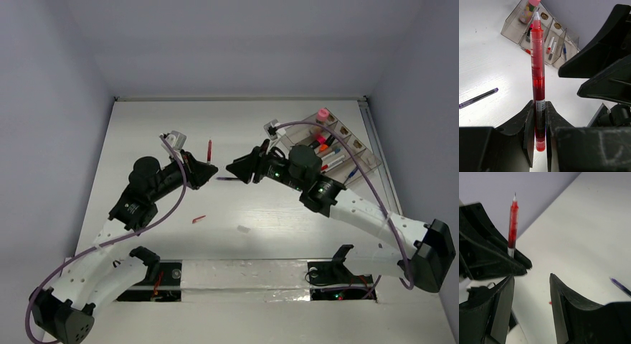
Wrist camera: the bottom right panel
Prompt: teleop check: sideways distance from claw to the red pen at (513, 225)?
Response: 0.021 m to the left

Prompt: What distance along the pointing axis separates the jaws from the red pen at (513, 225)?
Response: around 0.050 m

